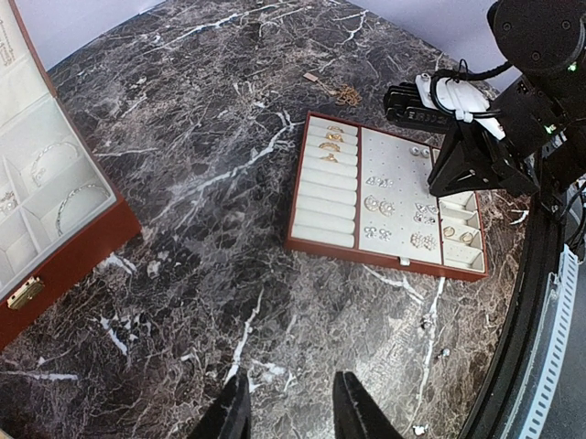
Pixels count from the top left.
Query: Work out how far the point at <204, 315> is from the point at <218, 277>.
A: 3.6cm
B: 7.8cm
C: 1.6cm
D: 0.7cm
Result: A
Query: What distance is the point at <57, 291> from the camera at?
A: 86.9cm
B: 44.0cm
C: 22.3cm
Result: C
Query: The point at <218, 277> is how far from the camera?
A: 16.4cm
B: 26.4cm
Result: B
